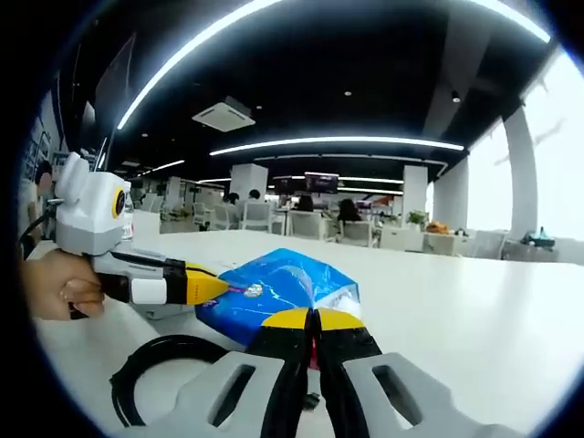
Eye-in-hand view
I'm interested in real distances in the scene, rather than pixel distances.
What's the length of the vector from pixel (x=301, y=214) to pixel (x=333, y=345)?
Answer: 2.48 metres
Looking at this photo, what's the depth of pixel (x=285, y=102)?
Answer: 3.04 metres
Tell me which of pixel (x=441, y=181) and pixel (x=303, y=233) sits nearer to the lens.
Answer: Pixel (x=303, y=233)
